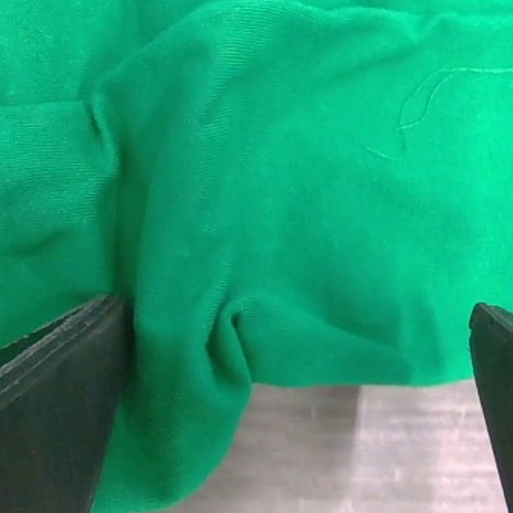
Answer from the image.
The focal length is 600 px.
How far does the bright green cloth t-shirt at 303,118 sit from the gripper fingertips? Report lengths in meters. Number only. 0.057
